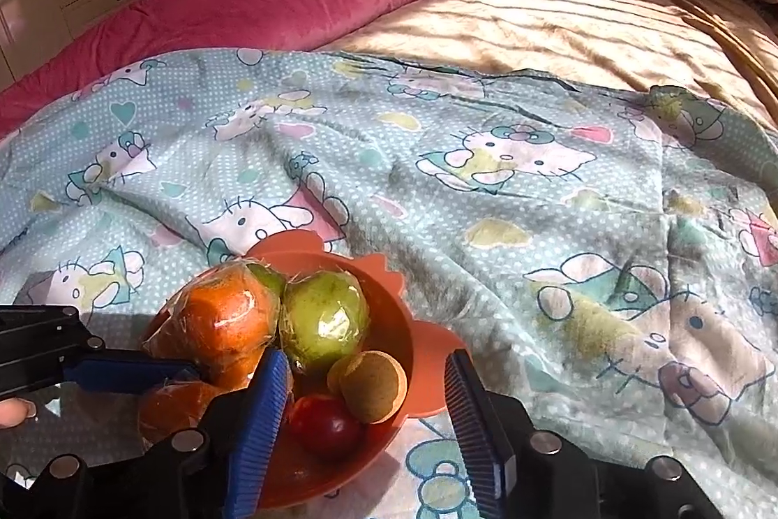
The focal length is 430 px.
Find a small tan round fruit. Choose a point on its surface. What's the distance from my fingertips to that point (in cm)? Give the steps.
Where the fingertips would meet: pixel (367, 371), depth ≈ 12.9 cm
Small tan round fruit: pixel (371, 381), depth ≈ 15.2 cm
Forward = object depth − fingertip depth = 15.2 − 12.9 = 2.3 cm
Right of the fingertips ≈ 0.2 cm
Down from the fingertips ≈ 1.0 cm
Distance = √(forward² + right² + down²) = √(2.3² + 0.2² + 1.0²) = 2.5 cm
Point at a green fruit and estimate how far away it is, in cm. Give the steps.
Position in the image: (325, 315)
Opposite edges: (280, 337), (367, 304)
Apparent span = √((367 − 280)² + (337 − 304)²) = 93 px
Actual span ≈ 4.2 cm
Distance = focal length × actual span / apparent span = 430 × 4.2 / 93 = 19.4 cm
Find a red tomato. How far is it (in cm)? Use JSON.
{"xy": [321, 422], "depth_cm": 15.4}
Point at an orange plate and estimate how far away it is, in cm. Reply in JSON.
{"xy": [422, 346], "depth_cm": 17.1}
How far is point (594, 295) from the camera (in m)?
0.192
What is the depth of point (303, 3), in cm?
53.1
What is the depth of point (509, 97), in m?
0.359
